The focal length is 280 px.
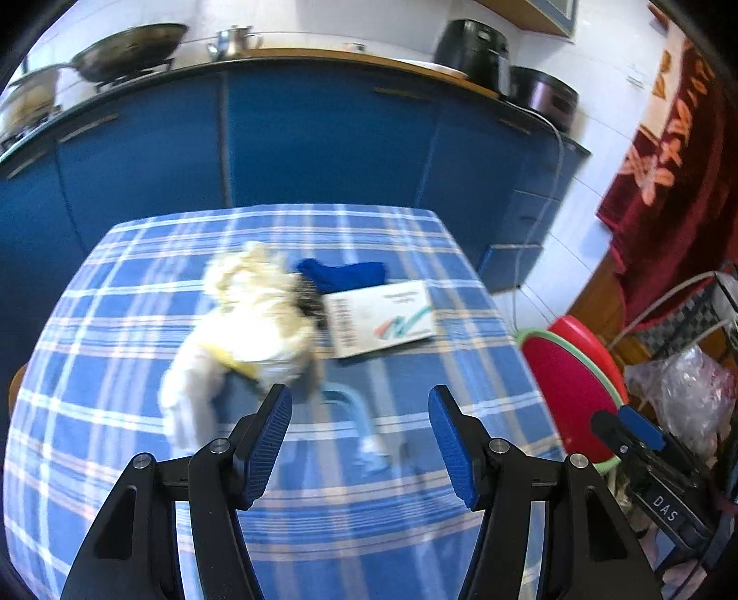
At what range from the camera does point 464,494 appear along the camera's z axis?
67 millimetres

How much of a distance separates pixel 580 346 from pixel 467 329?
0.34m

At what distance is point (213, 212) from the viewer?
0.37 m

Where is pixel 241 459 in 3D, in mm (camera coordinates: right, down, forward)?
(-34, 41, 69)

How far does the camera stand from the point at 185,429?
0.13 metres

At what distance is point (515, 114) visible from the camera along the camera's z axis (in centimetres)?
57.4

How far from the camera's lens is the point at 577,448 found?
349mm

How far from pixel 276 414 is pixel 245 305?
3.42 inches

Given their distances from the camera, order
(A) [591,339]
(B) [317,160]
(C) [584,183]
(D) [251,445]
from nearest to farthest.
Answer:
(D) [251,445], (A) [591,339], (B) [317,160], (C) [584,183]

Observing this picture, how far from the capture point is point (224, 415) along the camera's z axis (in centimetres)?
18.1

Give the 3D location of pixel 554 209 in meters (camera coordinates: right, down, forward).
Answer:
(0.827, -0.457, 0.960)

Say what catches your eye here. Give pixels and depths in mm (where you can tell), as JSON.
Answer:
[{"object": "blue cloth", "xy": [343, 273], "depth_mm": 246}, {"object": "blue checked tablecloth", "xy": [92, 431]}, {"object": "pale blue tube", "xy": [357, 415], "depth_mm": 185}]

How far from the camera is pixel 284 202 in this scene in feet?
1.89

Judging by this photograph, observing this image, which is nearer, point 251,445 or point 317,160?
point 251,445

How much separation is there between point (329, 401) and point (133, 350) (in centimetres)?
18.8

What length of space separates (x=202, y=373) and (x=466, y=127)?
0.76 m

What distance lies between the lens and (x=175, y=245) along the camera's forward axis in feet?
1.00

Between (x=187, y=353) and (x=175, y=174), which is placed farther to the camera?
(x=175, y=174)
